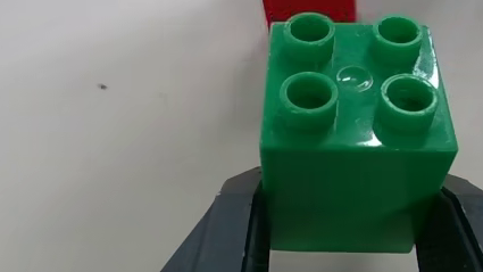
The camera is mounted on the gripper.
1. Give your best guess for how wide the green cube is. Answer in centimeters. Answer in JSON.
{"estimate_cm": 3.1}
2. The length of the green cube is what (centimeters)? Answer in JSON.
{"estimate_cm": 4.6}
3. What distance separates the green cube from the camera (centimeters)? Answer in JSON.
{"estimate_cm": 7.1}
